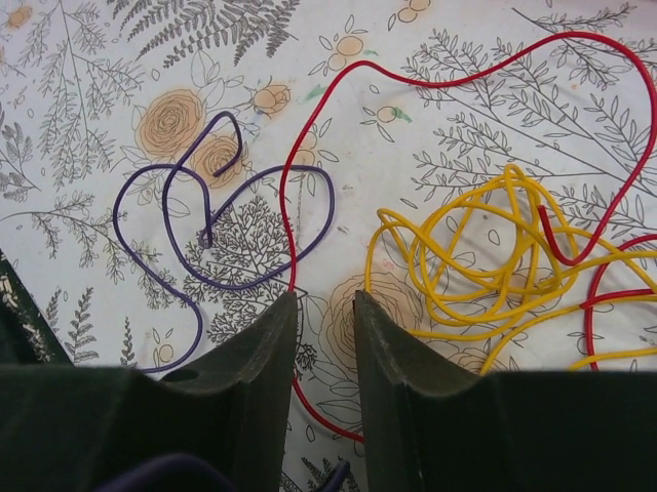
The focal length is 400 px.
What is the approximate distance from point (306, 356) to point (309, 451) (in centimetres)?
3.4

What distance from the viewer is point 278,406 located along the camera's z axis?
9.4 centimetres

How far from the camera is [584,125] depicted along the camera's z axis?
14.8 cm

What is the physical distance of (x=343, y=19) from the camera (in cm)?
19.3

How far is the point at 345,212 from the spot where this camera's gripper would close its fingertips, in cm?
3.9

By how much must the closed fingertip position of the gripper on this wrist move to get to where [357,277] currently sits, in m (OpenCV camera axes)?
(0.013, -0.009, 0.008)

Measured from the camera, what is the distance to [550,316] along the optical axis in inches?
5.24

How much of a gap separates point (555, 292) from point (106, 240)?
0.197 meters

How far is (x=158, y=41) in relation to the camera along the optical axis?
0.227m

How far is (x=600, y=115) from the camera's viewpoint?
14.7cm

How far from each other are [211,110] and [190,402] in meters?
0.186

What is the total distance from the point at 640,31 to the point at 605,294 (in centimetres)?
10.4

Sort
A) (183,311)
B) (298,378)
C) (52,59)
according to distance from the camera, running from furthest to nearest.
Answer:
(52,59), (183,311), (298,378)

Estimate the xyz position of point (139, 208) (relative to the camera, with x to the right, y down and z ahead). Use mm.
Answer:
(-93, -21, 197)

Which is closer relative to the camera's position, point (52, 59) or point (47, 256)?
point (47, 256)

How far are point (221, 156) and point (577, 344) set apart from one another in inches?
6.46

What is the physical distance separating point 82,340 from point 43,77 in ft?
0.572

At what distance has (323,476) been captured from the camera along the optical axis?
141 mm

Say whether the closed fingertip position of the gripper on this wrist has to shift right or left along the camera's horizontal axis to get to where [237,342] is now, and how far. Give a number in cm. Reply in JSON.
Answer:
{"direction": "left", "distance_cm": 2.0}

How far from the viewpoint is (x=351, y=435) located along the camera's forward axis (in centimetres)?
14.2

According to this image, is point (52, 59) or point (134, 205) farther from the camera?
point (52, 59)

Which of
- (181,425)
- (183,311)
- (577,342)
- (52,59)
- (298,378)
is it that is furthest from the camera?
(52,59)

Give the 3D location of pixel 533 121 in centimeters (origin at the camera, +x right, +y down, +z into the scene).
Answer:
(7.8, -5.0, 15.3)

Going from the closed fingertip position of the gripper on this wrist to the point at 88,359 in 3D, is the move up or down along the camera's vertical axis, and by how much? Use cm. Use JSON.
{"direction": "down", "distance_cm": 3.1}

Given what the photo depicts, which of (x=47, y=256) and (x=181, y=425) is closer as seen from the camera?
(x=181, y=425)

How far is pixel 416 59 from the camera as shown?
0.175 metres

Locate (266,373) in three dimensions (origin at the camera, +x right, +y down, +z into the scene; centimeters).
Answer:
(-1.2, 2.4, 7.9)
